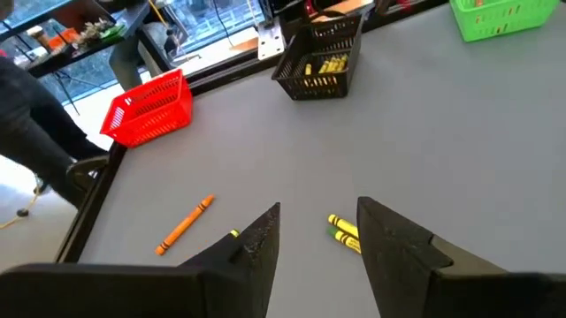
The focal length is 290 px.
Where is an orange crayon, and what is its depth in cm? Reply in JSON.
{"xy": [183, 225], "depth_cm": 34.1}
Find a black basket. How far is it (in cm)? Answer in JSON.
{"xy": [325, 40], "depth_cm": 49.6}
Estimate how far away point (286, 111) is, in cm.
43.5
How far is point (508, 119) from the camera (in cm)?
29.7
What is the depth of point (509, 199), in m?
0.244
